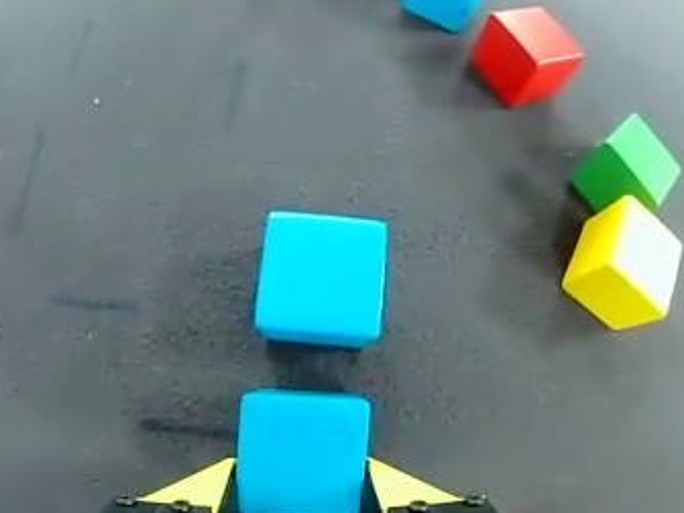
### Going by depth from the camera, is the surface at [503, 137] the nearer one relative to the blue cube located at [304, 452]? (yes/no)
no

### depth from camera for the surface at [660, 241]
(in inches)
roughly 4.6 inches

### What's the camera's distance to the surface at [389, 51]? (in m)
roughly 0.168 metres

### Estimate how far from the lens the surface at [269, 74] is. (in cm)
roughly 15.9 centimetres

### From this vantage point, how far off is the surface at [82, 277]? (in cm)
roughly 12.9 centimetres

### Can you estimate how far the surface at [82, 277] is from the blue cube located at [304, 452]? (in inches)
roughly 3.9 inches

